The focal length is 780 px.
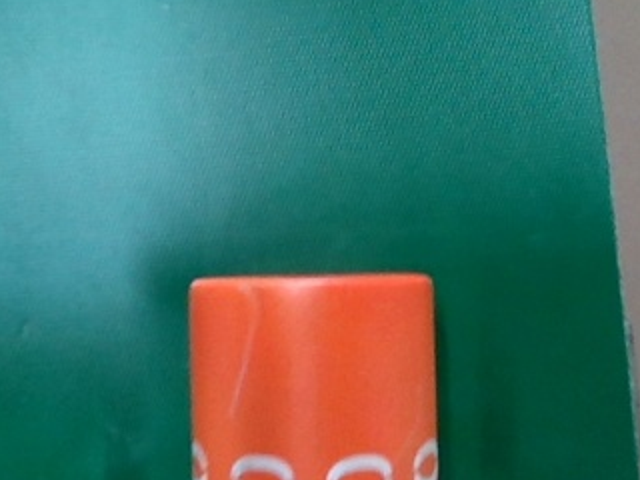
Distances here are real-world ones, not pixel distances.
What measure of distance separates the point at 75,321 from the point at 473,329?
0.085m

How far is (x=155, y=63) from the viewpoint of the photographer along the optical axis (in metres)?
0.168

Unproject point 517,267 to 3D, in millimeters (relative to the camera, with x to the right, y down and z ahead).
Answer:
(43, 6, 167)

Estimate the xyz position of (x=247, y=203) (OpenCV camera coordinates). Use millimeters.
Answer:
(-15, -8, 167)

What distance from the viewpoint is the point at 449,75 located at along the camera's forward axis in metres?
0.168

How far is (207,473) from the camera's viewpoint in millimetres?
130

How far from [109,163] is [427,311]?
7.7cm

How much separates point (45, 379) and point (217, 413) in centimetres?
5.6

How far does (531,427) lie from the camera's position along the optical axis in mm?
166

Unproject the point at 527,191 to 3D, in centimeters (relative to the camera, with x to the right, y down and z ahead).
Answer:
(4.5, -1.1, 16.7)

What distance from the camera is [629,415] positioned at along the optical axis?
0.165 m

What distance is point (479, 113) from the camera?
0.550 feet

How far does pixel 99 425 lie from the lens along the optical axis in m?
0.166

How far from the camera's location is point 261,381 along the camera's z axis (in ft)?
0.403

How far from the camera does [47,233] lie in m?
0.167

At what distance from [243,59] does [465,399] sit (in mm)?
88
